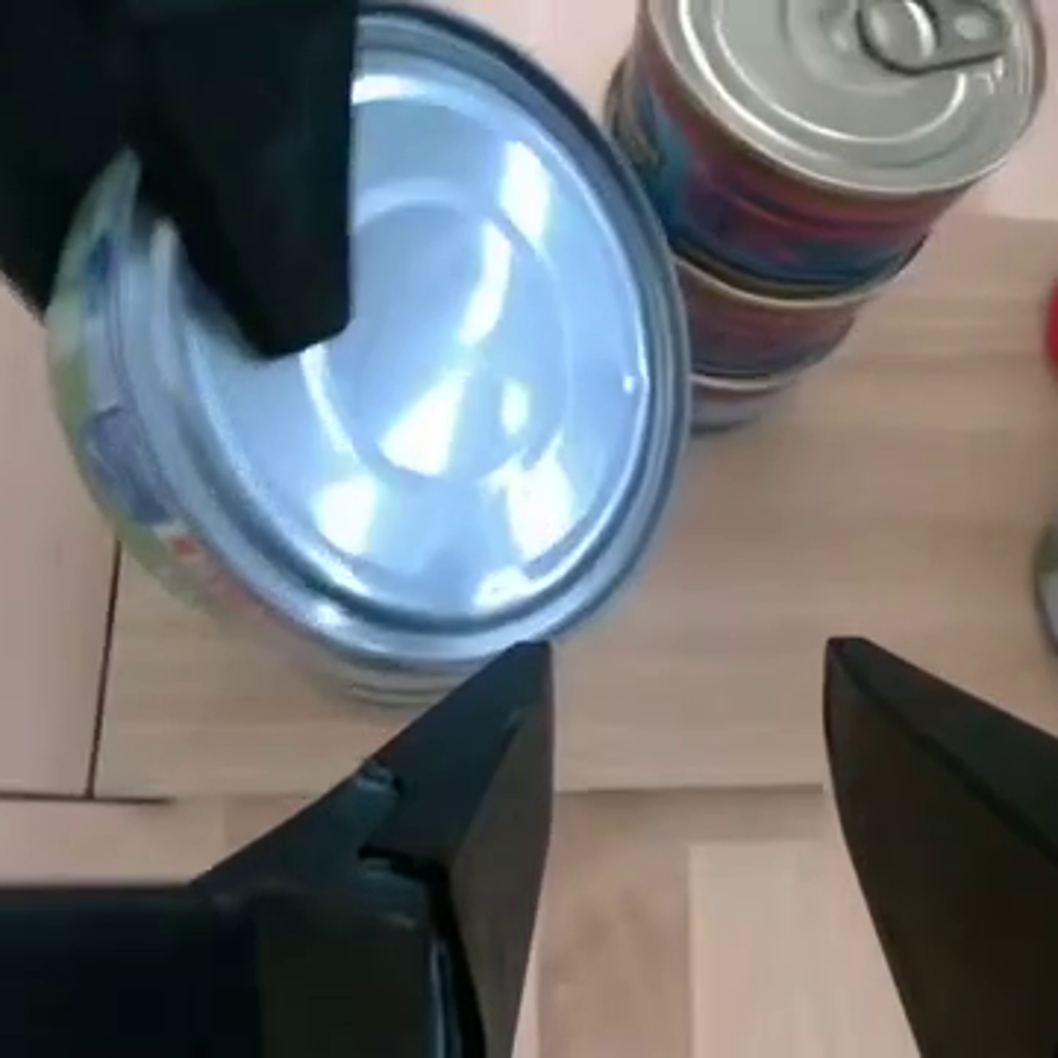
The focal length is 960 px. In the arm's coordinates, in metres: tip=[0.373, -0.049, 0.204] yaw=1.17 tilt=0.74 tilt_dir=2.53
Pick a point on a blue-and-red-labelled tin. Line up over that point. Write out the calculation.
Blue-and-red-labelled tin: pixel (812, 116)
Spot straight below the gripper: (500, 810)
Offset right in the picture ≈ 0.040 m
Offset up in the picture ≈ 0.120 m
Picture right, in the arm's axes = (cos(yaw), sin(yaw)) = (cos(1.17), sin(1.17)) = (0.390, 0.921)
Picture up, in the arm's axes = (-sin(yaw), cos(yaw)) = (-0.921, 0.390)
Move = offset right * picture right + offset up * picture up = 0.040 * (0.390, 0.921) + 0.120 * (-0.921, 0.390) = (-0.095, 0.084) m
Target = tip + move = (0.373, -0.049) + (-0.095, 0.084) = (0.278, 0.035) m
Distance to move = sqrt((-0.095)^2 + 0.084^2) = 0.127 m
Lined up already (within 0.02 m)? 0.127 >= 0.02, so no
